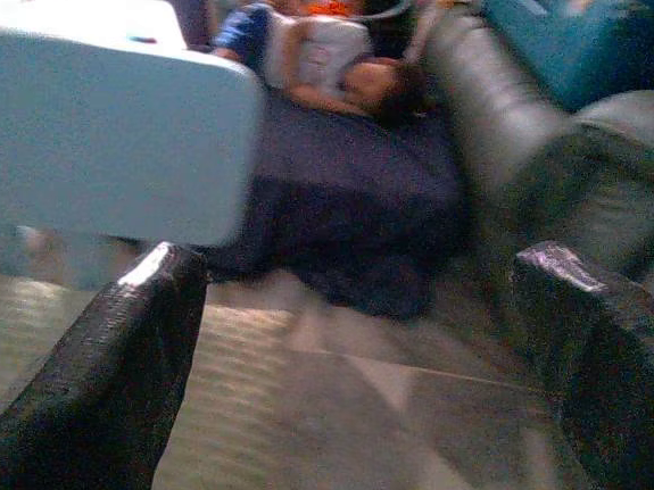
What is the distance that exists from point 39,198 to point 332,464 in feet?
2.02

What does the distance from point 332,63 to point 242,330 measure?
0.83 meters

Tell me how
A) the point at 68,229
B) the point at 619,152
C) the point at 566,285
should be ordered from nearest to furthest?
the point at 566,285 < the point at 68,229 < the point at 619,152

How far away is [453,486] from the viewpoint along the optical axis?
78.8 cm

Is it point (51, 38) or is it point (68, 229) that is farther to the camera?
point (68, 229)

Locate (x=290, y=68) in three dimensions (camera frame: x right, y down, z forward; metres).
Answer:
(-0.088, -0.427, 1.103)

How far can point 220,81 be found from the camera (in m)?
0.38

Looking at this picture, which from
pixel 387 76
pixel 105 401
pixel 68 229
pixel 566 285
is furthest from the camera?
pixel 387 76

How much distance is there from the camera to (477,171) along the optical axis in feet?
2.92

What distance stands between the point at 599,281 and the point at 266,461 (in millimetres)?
356

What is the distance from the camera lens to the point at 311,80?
1.11 metres

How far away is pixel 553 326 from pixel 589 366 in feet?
0.04

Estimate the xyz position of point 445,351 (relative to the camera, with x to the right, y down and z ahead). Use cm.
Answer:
(23.8, 21.4, 92.8)

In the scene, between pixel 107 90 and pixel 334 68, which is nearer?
pixel 107 90

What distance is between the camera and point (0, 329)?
0.41 meters

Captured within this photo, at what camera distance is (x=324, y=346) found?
90.9 centimetres

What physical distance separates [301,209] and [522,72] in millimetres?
511

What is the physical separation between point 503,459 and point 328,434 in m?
0.31

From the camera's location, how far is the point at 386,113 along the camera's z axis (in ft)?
3.47

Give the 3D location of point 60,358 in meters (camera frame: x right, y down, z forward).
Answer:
(-0.036, 0.015, 0.063)

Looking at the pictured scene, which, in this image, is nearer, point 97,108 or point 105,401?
point 105,401

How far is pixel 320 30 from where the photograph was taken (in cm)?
107.8

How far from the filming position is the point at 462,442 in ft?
2.72
